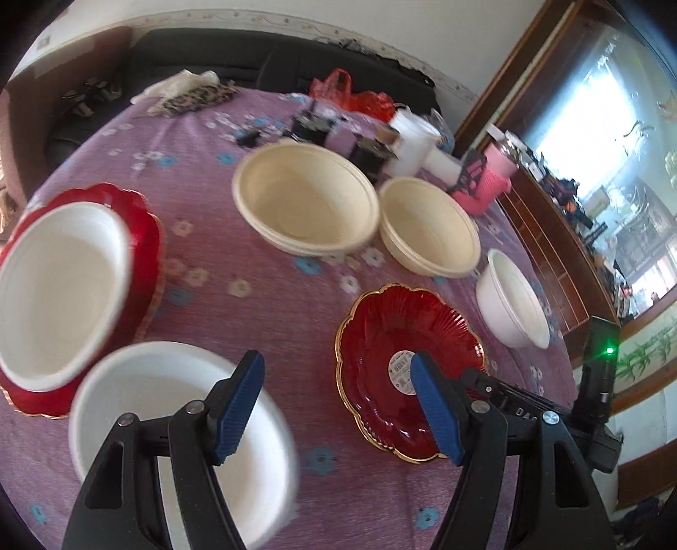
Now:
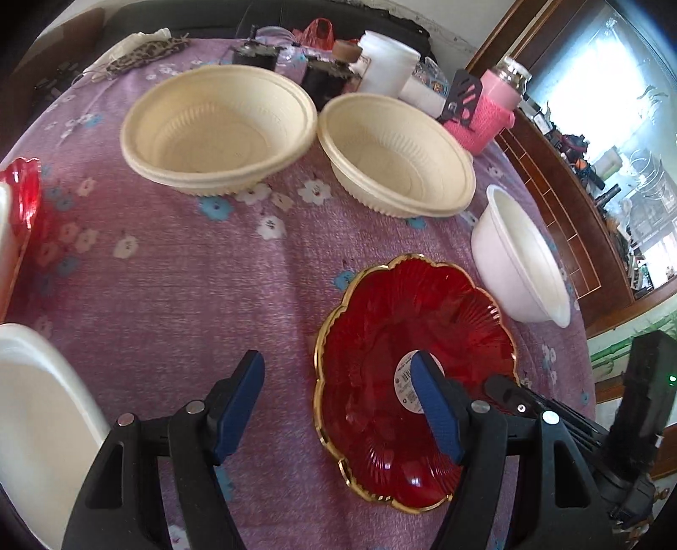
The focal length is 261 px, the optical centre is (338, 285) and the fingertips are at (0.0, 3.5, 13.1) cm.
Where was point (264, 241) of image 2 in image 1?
[346, 294]
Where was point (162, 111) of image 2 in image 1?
[259, 176]
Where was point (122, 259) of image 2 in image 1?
[239, 297]
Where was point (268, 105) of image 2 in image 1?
[341, 187]
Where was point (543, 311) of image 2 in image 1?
[525, 337]
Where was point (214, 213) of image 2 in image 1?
[308, 269]
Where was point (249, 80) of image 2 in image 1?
[325, 162]
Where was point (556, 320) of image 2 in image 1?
[538, 344]
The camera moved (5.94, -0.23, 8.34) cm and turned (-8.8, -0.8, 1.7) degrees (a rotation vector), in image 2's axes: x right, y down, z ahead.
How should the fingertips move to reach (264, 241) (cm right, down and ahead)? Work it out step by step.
In image 1: (346, 294)
Lens distortion: small
Without the rotation = (346, 294) rotated by (8.8, 0.8, -1.7) degrees = (349, 253)
Parallax in x = 349 - 264 = 85 px
Pixels from centre = 349 - 338 = 11 px
Depth = (focal length × move right - pixels from centre × move ahead) / parallax = (261 × 5.94 - 11 × 8.34) / 85 = (1550.34 - 91.74) / 85 = 1458.6 / 85 = 17.2 cm
Right of the camera ≈ -5.1 cm
Down from the camera ≈ -3.0 cm
From the fingertips = (right, down, depth) - fingertips = (-5.1, -3.0, 17.2) - (0.0, 3.5, 13.1) = (-5.1, -6.5, 4.1) cm
If I closed now, would that point be between the fingertips? no
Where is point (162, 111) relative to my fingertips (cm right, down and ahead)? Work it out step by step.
In image 1: (259, 176)
Lens distortion: too large to triangulate
Depth by eye ≈ 14.0 cm
Right of the camera ≈ -14.4 cm
Down from the camera ≈ -14.3 cm
From the fingertips = (right, down, depth) - fingertips = (-14.4, -14.3, 14.0) - (0.0, 3.5, 13.1) = (-14.4, -17.8, 0.9) cm
If I closed now, would that point be between the fingertips? no
